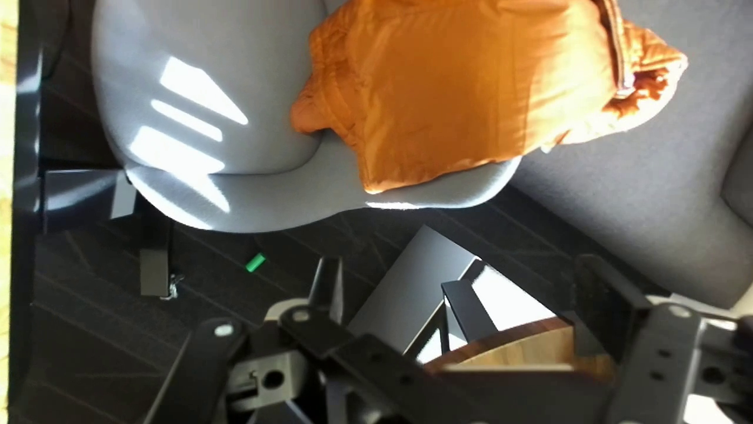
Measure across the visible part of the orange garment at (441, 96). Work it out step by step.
Physical size ~ 63.1 cm
Edges: (298, 96), (672, 96)
Size in the image = 672 - 298 = 374 px
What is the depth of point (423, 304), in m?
0.956
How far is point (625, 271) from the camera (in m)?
1.426
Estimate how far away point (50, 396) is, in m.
1.293
